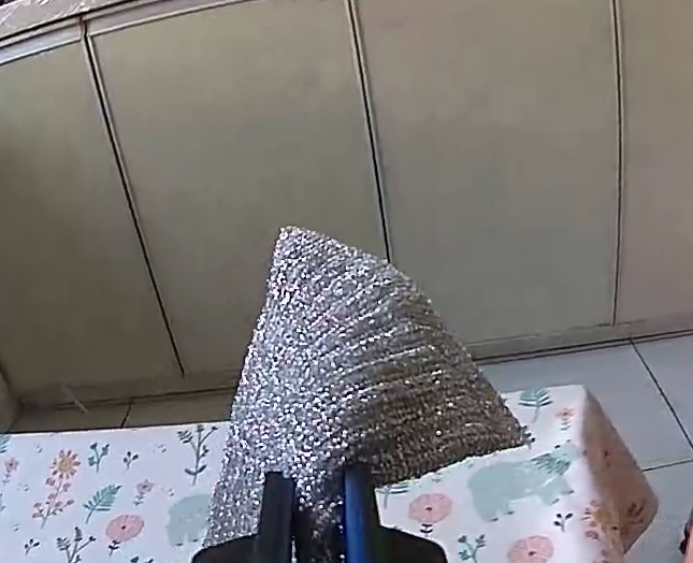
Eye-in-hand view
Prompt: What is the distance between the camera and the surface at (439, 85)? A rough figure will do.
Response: 94 cm

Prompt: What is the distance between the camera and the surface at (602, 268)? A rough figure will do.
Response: 108 cm

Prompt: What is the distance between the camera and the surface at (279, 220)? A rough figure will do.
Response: 104 cm

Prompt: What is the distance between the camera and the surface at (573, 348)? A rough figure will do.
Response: 118 cm

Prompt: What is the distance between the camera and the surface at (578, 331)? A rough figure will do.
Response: 114 cm

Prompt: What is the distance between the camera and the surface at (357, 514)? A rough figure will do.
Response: 10 cm

